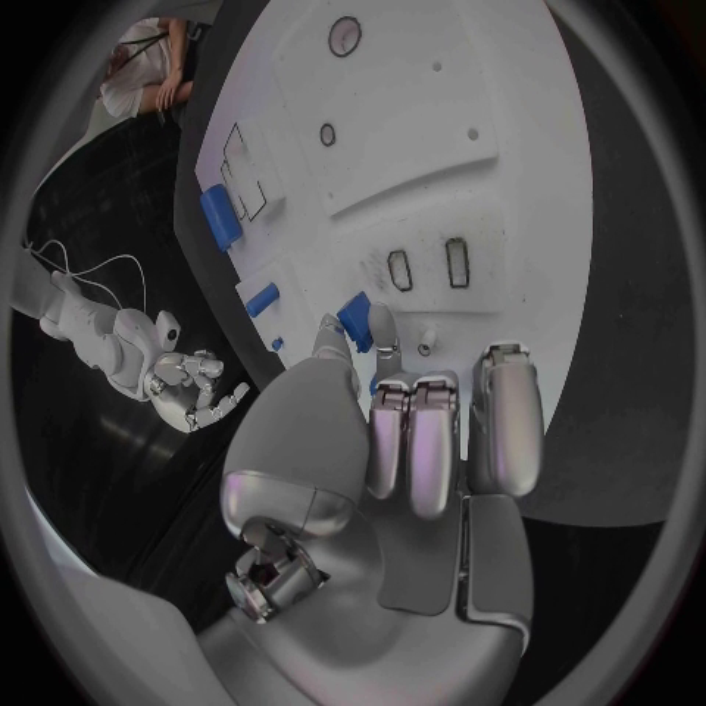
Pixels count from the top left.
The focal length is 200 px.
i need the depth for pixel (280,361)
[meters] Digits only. 0.355
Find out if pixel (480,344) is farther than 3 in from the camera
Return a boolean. True
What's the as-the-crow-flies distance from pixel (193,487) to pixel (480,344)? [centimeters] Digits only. 144.9
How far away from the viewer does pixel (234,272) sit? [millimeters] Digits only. 289
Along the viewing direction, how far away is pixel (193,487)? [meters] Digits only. 0.866
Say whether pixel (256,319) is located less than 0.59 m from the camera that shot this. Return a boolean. True
